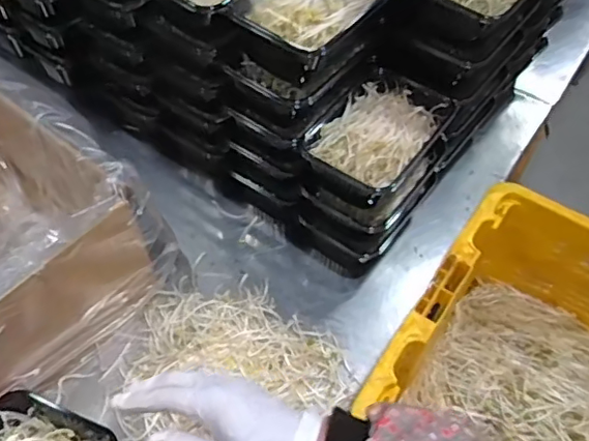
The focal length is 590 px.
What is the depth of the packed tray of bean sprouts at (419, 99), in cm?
70.8
